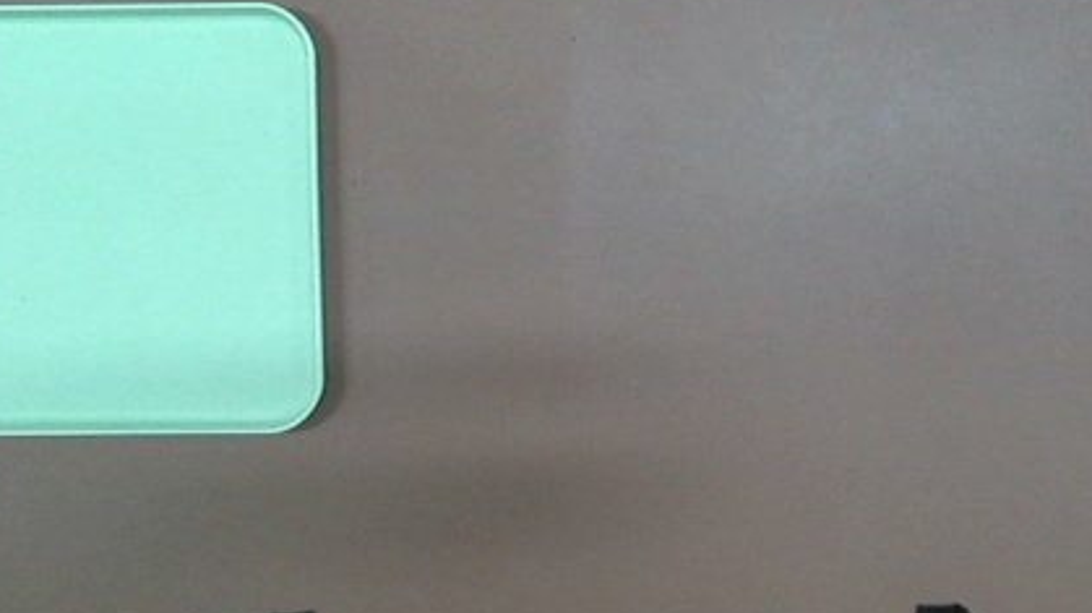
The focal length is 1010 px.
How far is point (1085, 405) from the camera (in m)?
0.64
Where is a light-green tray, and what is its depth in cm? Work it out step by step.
Position in the image: (87, 199)
Endpoints: (84, 9), (84, 431)
Apparent size = 431 − 9 = 422 px
Physical size ≈ 26.7 cm
Depth = focal length × physical size ÷ apparent size = 1010 × 26.7 ÷ 422 = 63.9 cm
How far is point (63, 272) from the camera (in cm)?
63.3
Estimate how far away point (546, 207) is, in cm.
63.3
